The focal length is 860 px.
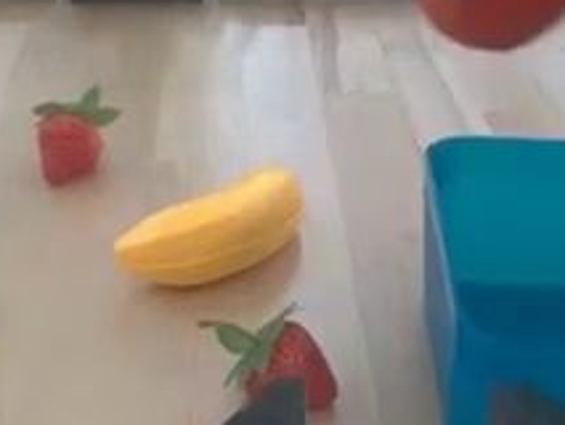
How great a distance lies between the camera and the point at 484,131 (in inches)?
19.51

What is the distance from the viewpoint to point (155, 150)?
0.471 m

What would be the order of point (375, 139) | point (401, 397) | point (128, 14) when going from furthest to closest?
point (128, 14), point (375, 139), point (401, 397)

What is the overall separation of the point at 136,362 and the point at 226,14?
368mm

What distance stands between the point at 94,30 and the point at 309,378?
38.5 centimetres

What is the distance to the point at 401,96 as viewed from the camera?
53.1 cm

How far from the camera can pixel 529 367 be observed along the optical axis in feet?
0.818

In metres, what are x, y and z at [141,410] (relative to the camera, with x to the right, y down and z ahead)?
(-0.051, 0.072, 0.310)

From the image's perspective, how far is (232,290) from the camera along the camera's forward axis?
1.215 ft

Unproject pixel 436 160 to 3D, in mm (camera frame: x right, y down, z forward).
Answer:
(61, -20, 344)

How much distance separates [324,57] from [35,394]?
0.335m

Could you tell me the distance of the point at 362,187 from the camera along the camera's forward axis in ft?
1.458

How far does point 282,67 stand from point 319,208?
0.546 feet

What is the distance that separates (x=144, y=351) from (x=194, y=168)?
14.2 centimetres

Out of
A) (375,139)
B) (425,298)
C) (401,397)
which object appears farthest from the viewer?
(375,139)

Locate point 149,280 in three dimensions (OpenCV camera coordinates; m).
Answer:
(-0.057, 0.030, 0.373)

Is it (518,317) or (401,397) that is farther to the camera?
(518,317)

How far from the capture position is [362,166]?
0.462m

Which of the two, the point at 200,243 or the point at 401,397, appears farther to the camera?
the point at 200,243

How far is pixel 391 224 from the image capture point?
1.370 ft

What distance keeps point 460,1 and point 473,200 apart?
0.136m

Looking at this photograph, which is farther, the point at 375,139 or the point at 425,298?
the point at 375,139

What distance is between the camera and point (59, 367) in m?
0.328
